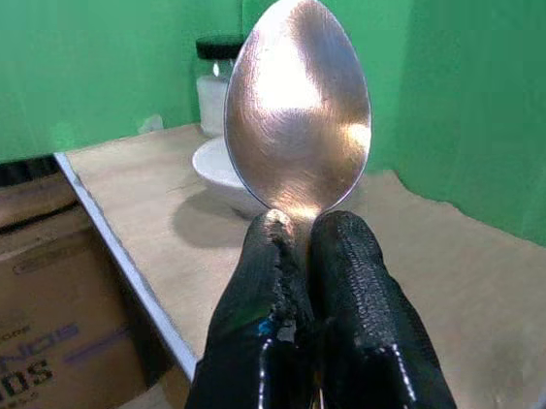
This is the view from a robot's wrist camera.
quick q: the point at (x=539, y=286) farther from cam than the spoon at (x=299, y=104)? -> Yes
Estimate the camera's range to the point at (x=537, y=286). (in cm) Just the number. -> 32.0
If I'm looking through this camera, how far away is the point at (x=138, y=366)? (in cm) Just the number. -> 90.8
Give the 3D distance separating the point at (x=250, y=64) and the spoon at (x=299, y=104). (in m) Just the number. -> 0.018
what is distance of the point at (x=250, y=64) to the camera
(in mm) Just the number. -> 109
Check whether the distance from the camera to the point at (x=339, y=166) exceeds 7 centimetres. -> Yes
